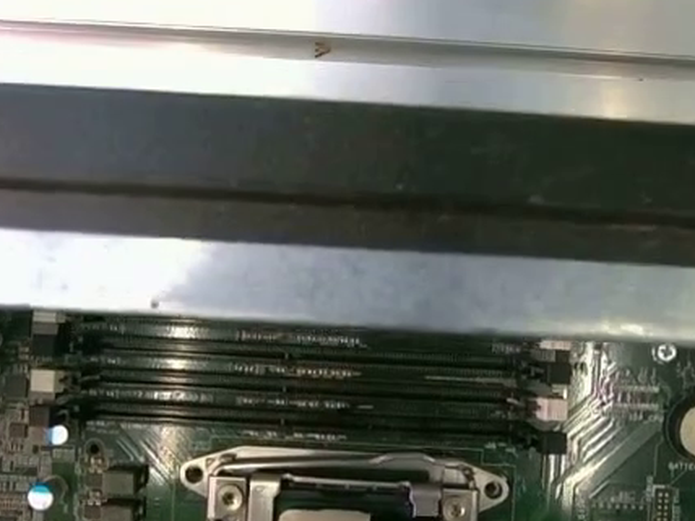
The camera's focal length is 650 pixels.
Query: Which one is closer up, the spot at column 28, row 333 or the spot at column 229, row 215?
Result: spot at column 229, row 215
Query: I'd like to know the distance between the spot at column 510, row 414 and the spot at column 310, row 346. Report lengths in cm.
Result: 6.5
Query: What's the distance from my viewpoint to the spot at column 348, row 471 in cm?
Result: 19.6
